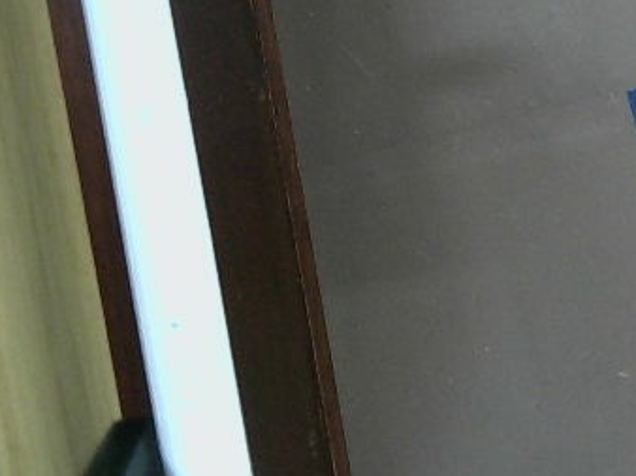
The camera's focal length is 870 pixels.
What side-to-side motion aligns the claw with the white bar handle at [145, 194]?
left: 4.3 centimeters
